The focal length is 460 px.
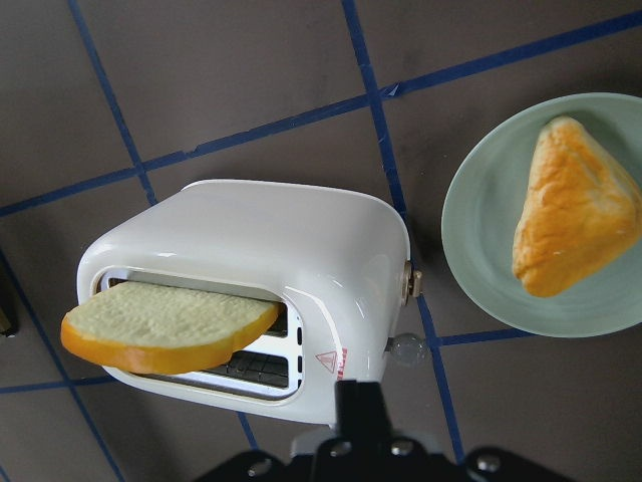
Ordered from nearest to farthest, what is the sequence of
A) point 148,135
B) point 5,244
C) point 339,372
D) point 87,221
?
point 339,372
point 148,135
point 87,221
point 5,244

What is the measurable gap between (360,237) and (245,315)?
3.89 inches

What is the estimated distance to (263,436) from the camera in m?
0.571

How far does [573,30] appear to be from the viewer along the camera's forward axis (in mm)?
332

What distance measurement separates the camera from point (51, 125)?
47.5 cm

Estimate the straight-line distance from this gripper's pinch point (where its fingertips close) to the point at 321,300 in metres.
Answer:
0.123

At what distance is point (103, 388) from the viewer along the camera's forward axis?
612mm

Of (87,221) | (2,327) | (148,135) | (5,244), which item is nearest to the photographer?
(148,135)

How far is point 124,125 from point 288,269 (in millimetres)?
277

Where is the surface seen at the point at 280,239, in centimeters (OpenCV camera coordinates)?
(-3.1, 0.1, 30.6)

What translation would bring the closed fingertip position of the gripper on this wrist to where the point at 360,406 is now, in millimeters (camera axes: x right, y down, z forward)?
(-1, -11, -24)

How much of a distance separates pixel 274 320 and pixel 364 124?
0.624 feet

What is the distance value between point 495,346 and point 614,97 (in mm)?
239

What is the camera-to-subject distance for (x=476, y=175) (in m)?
0.375

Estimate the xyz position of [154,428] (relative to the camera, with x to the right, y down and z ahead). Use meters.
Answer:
(-0.229, 0.253, 0.616)

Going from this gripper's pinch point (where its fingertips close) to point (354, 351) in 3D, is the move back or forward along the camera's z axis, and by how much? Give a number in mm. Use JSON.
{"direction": "forward", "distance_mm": 128}

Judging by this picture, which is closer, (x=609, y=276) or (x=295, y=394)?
(x=295, y=394)

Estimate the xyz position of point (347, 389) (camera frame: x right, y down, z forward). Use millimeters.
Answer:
(7, 48, 148)

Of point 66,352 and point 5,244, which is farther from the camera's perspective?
point 66,352

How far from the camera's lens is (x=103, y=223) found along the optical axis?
0.508m

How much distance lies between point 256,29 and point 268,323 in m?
0.249

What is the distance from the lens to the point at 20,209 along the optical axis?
529 millimetres

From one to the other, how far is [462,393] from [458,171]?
240 millimetres

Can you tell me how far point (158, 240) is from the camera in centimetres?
31.3

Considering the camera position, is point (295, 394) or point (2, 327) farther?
point (2, 327)

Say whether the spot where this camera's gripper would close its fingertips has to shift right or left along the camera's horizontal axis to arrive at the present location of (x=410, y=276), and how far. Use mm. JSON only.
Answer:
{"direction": "right", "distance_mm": 59}

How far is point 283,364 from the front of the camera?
0.331 m
